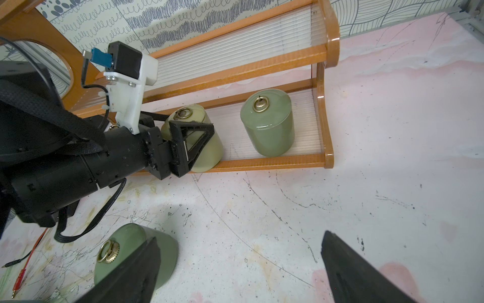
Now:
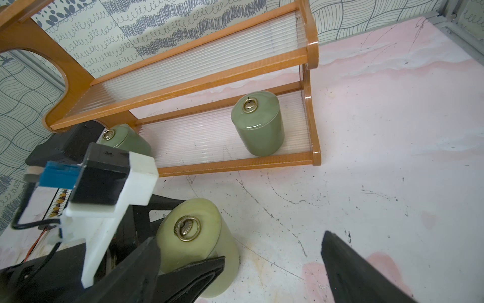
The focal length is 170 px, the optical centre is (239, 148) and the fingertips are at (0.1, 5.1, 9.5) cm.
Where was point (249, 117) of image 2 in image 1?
[260, 117]
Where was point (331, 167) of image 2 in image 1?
[343, 170]
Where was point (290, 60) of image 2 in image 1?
[307, 57]
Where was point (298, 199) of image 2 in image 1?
[308, 202]
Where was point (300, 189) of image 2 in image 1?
[310, 192]
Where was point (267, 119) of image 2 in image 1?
[278, 119]
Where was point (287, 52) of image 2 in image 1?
[304, 49]
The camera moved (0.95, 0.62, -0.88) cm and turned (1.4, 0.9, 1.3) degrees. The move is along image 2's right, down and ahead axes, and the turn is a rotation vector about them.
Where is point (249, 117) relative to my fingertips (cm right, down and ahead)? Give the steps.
Same point in image 1: (260, 117)
Lens distortion: small
Corrected for the turn = (260, 117) rotated by (-1.4, -0.9, -1.3) degrees = (257, 121)
Disparity in x = 257 - 249 = 8 px, too small to triangulate
Estimated depth ≈ 24.2 cm
Right of the camera ≈ 1.5 cm
Down from the camera ≈ -4.0 cm
From the fingertips = (right, down, depth) - fingertips = (1.5, -4.0, 24.2) - (0.1, 5.1, 9.5) = (1.4, -9.1, 14.7) cm
Is that point where the fingertips would close? no
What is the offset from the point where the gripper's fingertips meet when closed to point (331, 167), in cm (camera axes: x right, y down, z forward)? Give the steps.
Same point in image 1: (343, 170)
Lens distortion: small
Corrected for the turn = (343, 170) rotated by (-1.4, -0.9, -1.3) degrees = (340, 172)
Disparity in x = 340 - 331 = 9 px, too small to triangulate
Estimated depth ≈ 26.7 cm
Right of the camera ≈ 14.5 cm
Down from the camera ≈ 2.8 cm
From the fingertips = (right, down, depth) - fingertips = (14.5, 2.8, 26.7) - (0.1, 5.1, 9.5) = (14.4, -2.3, 17.2) cm
Is that point where the fingertips would close? no
